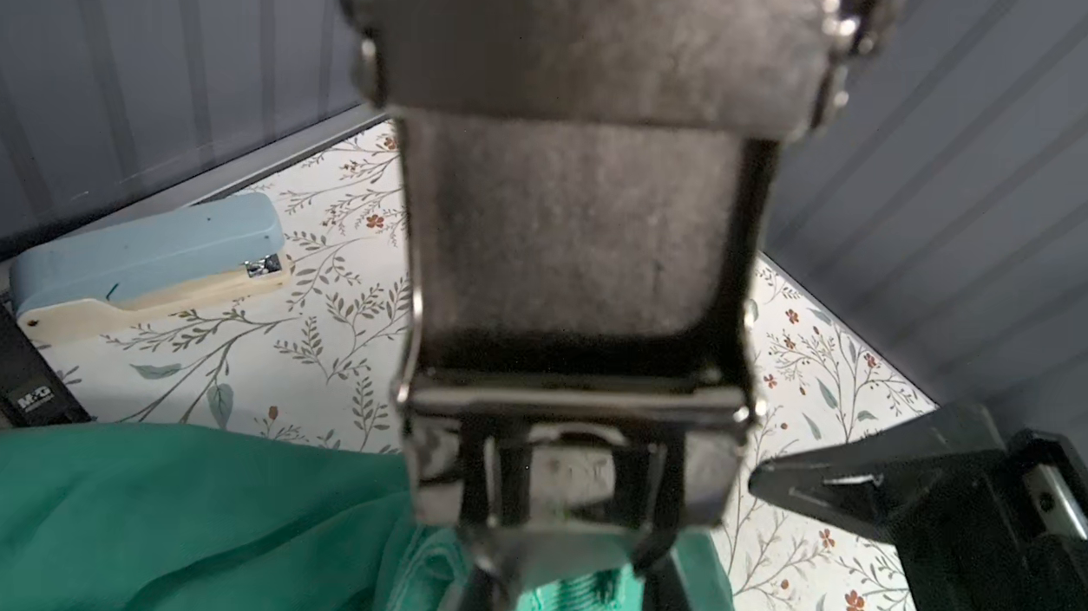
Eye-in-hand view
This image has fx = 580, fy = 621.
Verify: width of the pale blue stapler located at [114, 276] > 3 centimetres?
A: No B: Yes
B
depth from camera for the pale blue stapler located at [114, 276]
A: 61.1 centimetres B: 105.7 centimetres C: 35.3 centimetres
C
